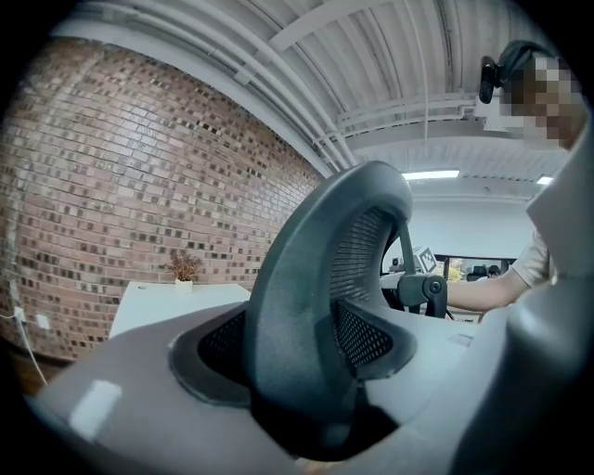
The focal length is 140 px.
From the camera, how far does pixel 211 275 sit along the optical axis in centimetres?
96.9

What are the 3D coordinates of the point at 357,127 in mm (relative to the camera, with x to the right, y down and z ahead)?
(888, -1611, 1667)

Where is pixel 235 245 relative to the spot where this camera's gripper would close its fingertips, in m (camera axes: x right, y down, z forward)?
(-0.537, 0.024, 1.019)

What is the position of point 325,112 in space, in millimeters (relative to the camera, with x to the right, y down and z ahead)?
(297, -1328, 1197)

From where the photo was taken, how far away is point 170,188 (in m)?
0.711

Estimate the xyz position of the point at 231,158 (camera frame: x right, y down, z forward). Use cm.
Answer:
(-56.1, -66.6, 103.6)

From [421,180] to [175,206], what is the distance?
367.2cm

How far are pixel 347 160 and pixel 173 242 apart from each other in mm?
2452

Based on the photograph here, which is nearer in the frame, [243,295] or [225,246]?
[243,295]

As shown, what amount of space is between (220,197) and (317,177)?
1.567 m

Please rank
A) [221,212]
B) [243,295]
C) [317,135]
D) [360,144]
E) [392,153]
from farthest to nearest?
[392,153] → [360,144] → [317,135] → [221,212] → [243,295]

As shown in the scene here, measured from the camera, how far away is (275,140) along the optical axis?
139.2 cm

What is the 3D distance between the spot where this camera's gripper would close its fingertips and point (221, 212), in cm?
112.3

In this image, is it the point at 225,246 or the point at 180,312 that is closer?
the point at 180,312

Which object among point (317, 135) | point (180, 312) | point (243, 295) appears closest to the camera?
point (180, 312)

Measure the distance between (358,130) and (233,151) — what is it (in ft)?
5.130

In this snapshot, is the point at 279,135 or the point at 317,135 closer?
the point at 279,135

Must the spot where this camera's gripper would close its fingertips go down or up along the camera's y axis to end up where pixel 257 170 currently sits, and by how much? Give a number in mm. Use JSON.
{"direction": "up", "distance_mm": 695}

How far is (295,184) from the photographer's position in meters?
1.701

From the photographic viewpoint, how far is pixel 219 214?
100.9 cm

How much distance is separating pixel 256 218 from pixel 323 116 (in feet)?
4.335

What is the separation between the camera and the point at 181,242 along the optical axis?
79.8 cm

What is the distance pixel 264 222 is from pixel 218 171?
619 millimetres

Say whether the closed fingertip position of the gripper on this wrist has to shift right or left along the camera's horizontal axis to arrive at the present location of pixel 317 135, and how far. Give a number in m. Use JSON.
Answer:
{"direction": "right", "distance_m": 0.258}

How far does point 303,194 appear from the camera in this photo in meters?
1.839

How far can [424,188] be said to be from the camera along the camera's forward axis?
2.178 metres

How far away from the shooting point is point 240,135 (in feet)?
3.508
